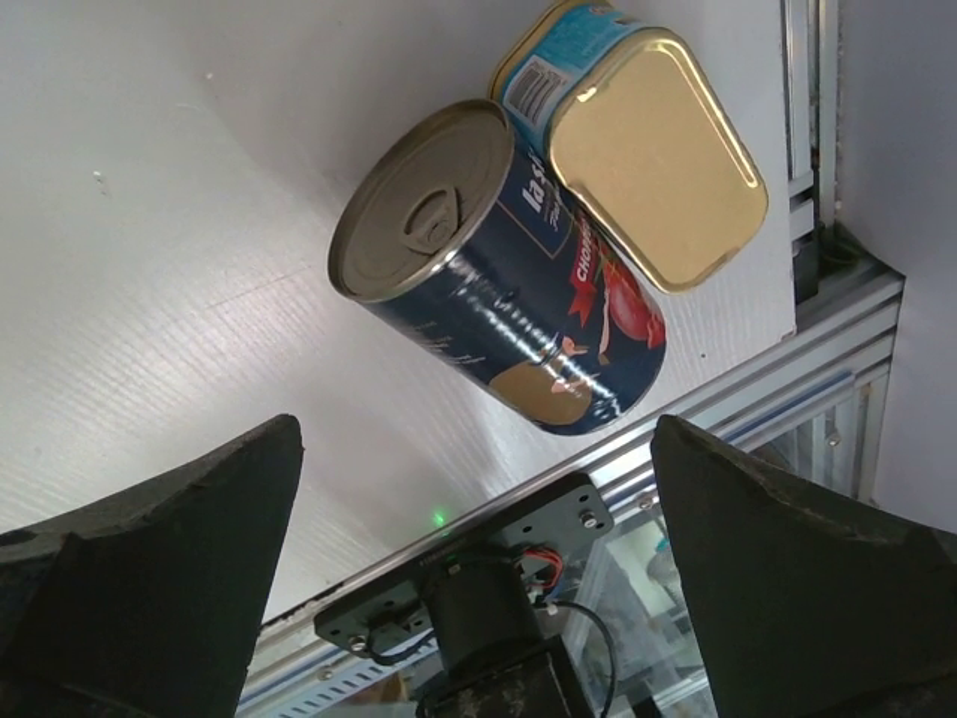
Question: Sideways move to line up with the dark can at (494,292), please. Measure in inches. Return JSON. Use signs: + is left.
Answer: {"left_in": -0.2}

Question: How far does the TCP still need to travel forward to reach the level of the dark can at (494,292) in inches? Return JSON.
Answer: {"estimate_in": 1.6}

